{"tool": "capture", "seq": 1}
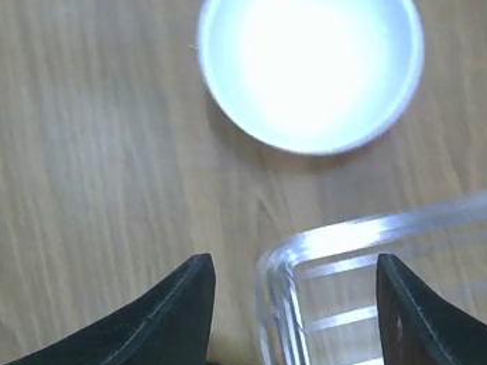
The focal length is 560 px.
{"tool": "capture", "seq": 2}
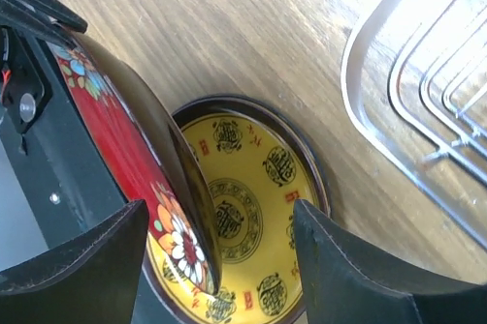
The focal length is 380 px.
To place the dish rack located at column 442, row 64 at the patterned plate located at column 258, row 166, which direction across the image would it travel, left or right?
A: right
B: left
B: left
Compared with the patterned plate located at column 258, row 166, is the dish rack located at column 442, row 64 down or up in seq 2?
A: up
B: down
A: up
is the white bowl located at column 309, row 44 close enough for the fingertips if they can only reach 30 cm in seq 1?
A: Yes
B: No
A: Yes
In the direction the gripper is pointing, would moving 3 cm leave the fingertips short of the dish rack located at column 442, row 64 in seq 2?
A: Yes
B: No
A: Yes
